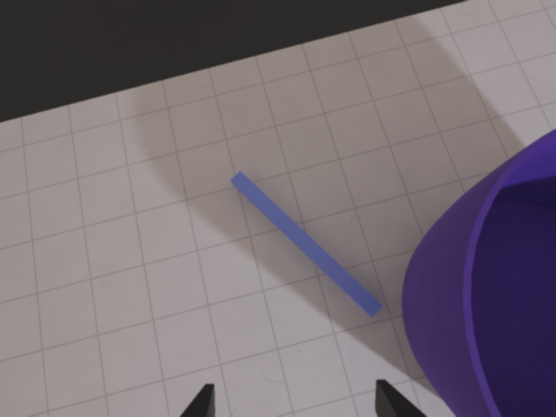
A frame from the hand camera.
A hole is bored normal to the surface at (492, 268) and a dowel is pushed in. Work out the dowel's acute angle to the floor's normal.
0°

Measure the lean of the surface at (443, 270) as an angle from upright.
2°

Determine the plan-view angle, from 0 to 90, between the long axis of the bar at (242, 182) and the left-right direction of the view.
45°

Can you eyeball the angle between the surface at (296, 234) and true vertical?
89°

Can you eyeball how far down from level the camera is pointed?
76°

